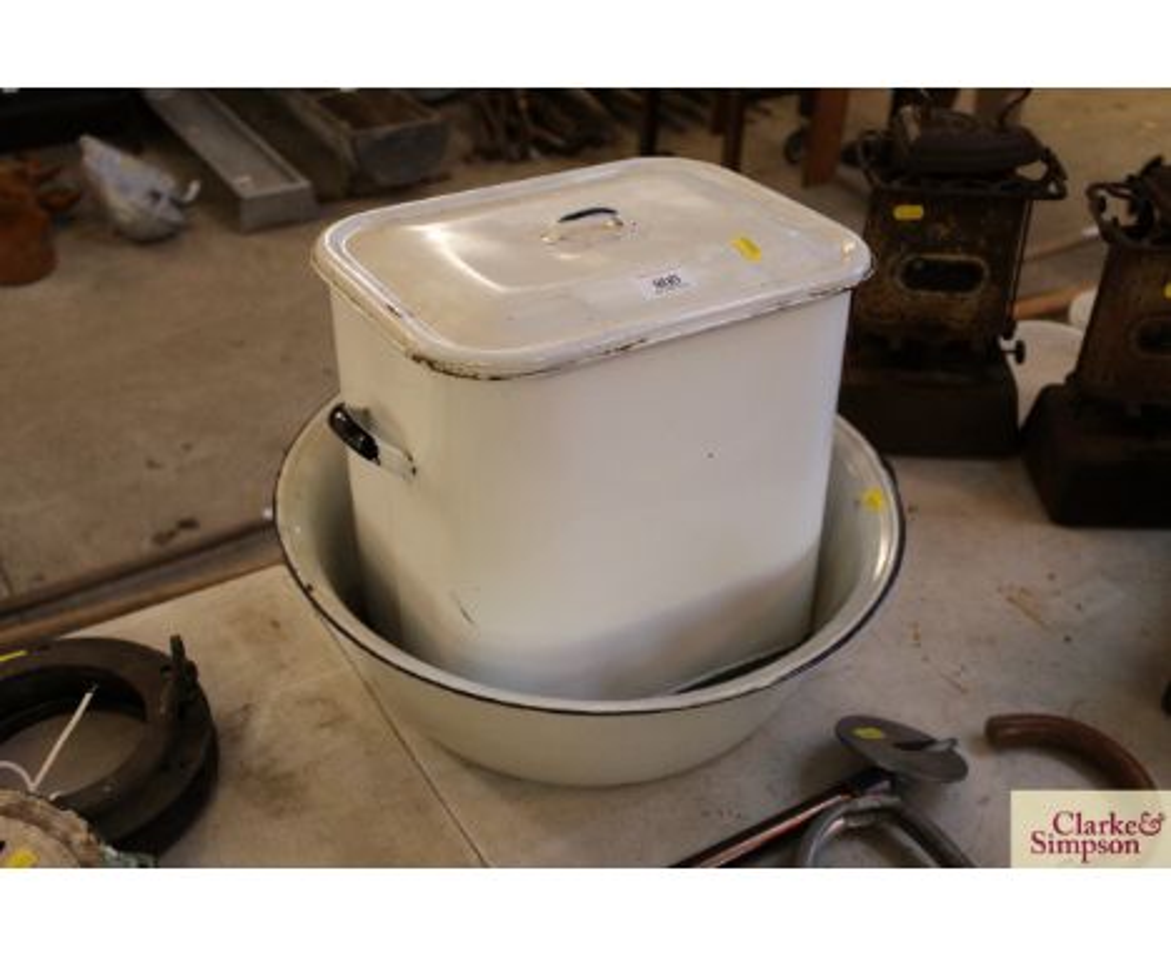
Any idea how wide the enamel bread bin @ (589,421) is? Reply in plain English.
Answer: My estimate is 31.8 centimetres.
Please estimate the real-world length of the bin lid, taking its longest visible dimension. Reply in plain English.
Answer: It comes to about 33.0 centimetres.
